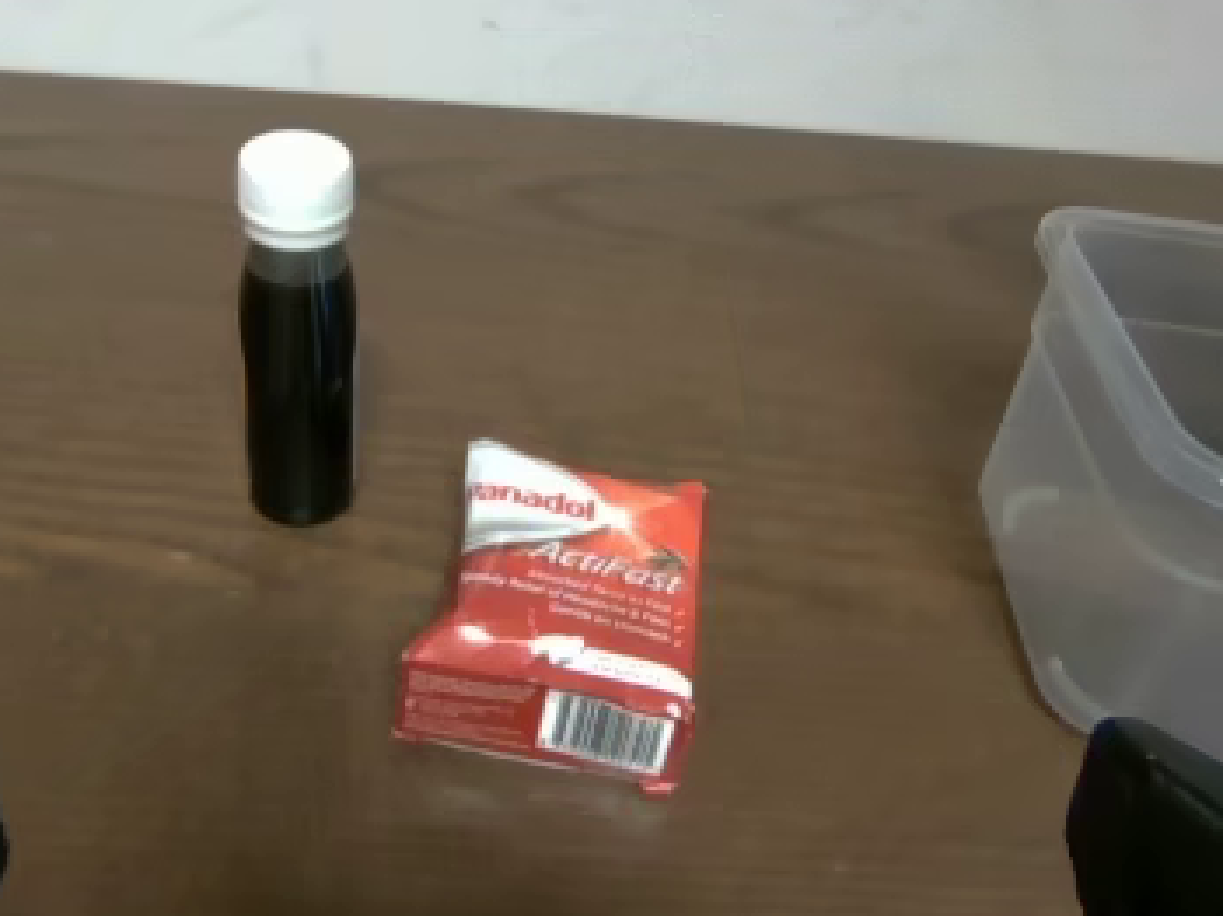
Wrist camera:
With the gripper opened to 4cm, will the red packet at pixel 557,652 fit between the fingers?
no
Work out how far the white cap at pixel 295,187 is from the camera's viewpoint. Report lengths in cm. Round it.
29cm
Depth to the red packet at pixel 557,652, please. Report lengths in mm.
267mm
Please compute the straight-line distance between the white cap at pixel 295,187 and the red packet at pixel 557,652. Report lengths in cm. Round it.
13cm
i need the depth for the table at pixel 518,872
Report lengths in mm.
259mm
